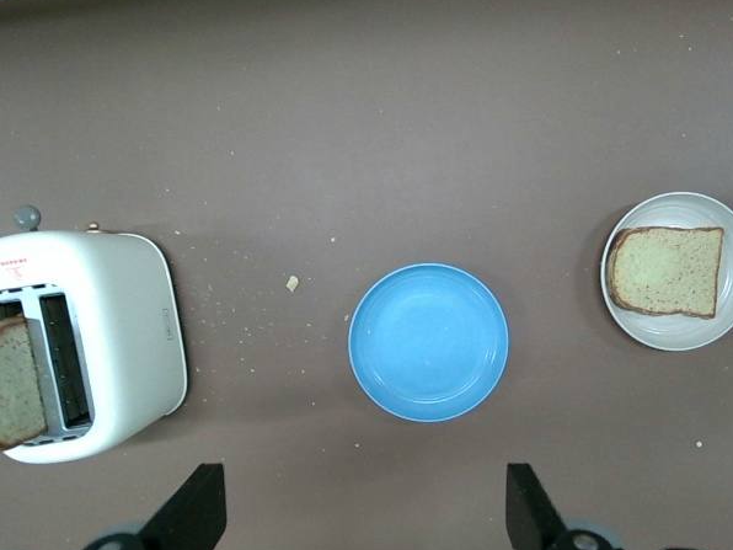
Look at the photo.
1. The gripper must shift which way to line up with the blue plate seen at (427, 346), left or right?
right
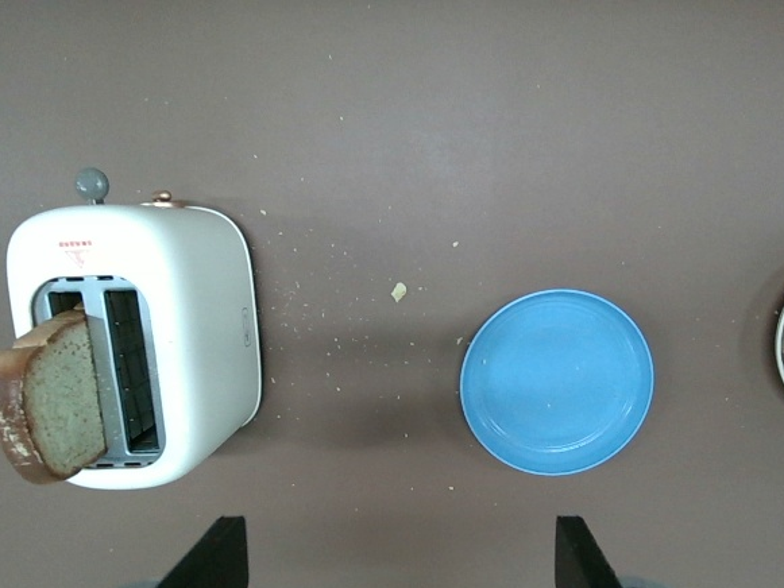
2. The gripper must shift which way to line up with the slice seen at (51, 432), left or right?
left
